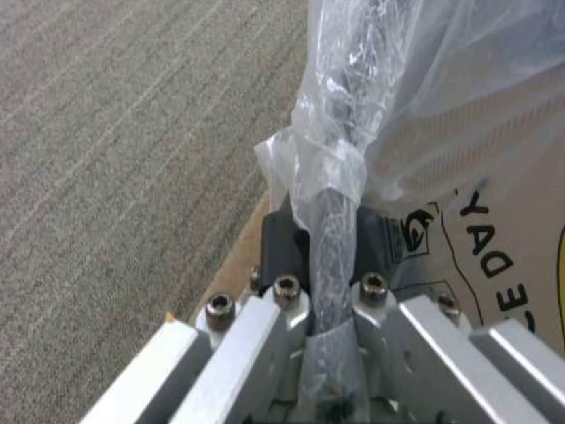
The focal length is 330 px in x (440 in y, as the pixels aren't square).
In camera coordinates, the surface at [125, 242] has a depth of 0.461 m.
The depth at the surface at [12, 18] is 0.640 m.
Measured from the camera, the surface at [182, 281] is 0.442 m away.
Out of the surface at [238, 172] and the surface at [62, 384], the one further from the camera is the surface at [238, 172].
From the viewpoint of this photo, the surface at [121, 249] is 0.456 m away.
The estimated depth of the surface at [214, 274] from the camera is 0.448 m.
